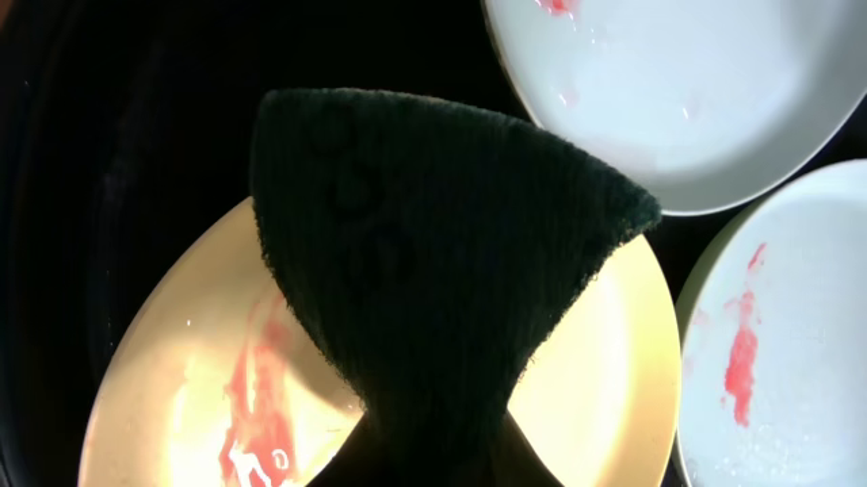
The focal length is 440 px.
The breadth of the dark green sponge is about 0.052 meters.
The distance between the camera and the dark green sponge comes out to 0.058 meters.
